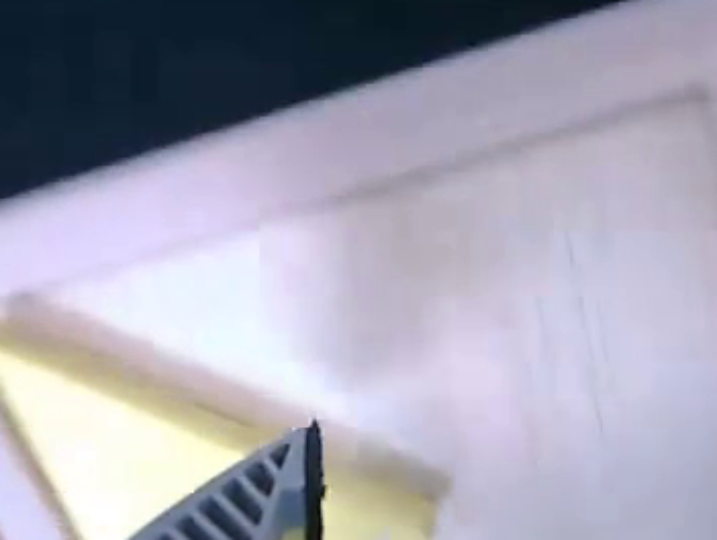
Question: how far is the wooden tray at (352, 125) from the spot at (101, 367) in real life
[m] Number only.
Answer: 0.051

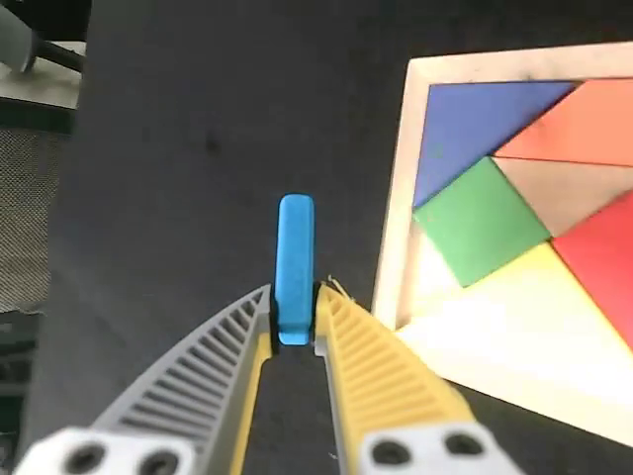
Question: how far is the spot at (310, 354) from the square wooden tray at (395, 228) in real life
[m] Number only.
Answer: 0.081

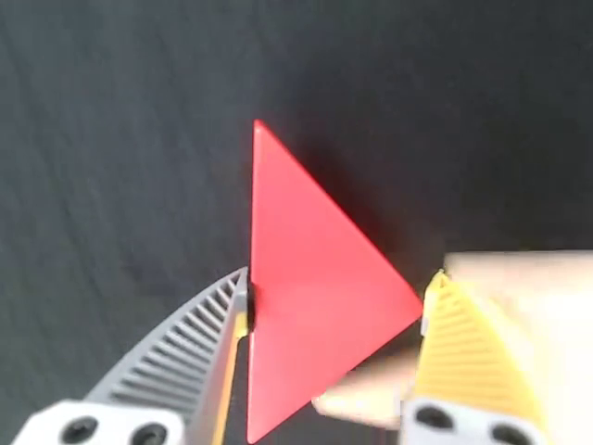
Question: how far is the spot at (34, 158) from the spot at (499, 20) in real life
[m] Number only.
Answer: 0.145

